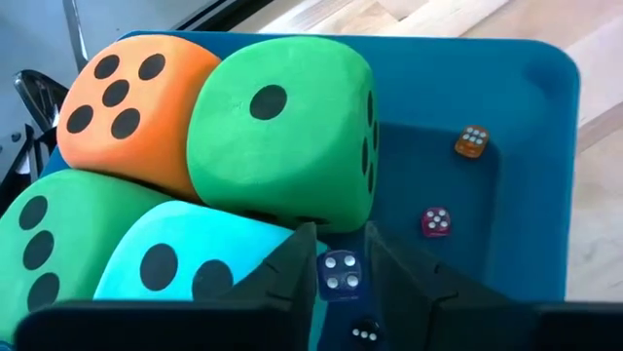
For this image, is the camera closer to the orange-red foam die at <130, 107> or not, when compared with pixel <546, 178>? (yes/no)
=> No.
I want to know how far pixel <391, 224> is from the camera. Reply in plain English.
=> Along the camera's viewing axis, pixel <391, 224> is 7.3 inches out.
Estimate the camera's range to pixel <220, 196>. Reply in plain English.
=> The z-distance from the camera to pixel <220, 196> is 5.3 inches.
